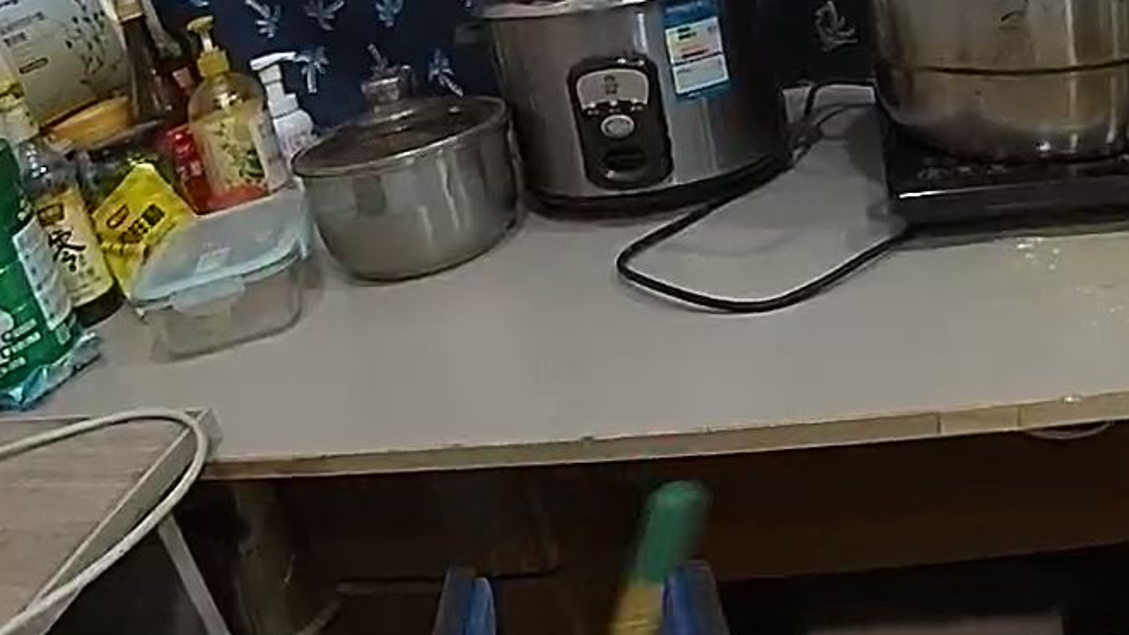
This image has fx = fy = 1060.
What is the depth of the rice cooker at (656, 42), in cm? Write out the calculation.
Actual size ≈ 21.5 cm
Edges: (496, 61), (761, 30)
Size in pixels = √((761 - 496)² + (61 - 30)²) = 267 px
Depth = focal length × actual size / size in pixels = 1060 × 21.5 / 267 = 85.4 cm
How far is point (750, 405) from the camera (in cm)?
57.3
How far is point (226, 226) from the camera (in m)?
0.88
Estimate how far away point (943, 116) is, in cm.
70.8
